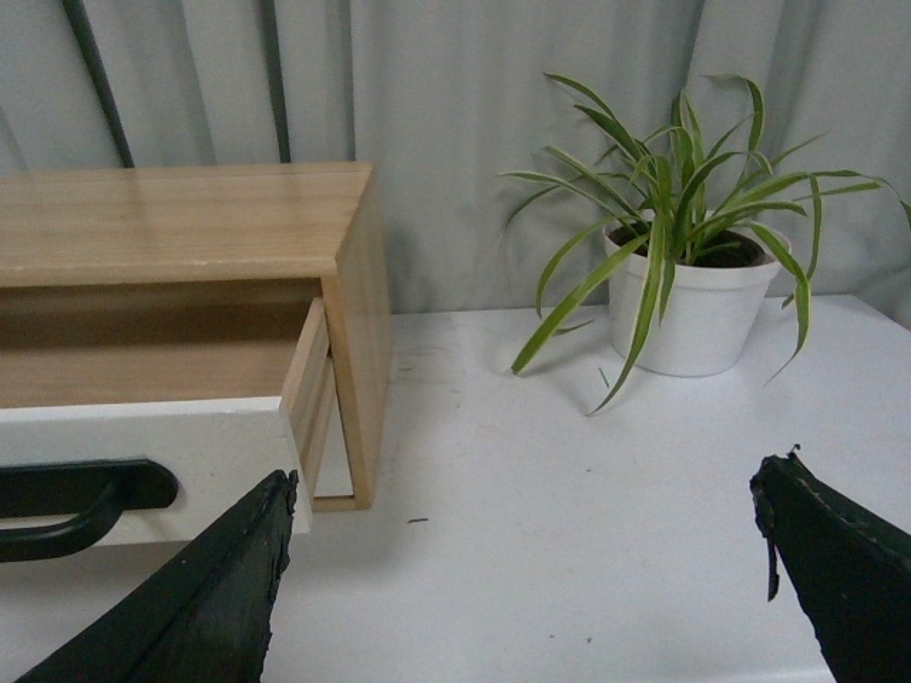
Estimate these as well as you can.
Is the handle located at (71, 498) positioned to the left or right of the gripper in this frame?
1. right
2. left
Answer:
2.
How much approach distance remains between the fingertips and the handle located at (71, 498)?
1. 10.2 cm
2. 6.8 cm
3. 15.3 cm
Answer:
1.
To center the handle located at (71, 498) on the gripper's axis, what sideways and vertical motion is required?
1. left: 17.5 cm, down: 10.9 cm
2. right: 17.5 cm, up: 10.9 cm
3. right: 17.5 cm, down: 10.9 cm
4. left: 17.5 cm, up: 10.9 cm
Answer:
1.
